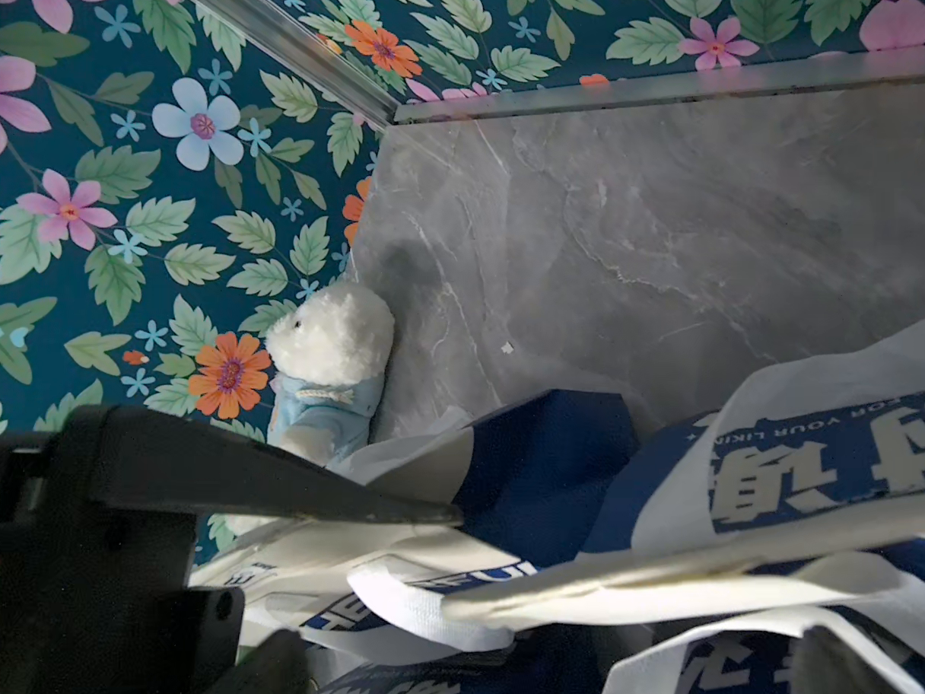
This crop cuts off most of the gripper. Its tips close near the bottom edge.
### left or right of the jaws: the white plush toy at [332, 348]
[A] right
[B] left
B

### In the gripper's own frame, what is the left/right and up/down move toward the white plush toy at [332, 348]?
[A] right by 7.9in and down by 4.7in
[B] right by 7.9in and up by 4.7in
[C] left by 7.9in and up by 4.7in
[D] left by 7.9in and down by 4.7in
D

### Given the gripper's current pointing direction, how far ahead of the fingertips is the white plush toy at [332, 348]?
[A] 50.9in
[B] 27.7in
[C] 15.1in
C

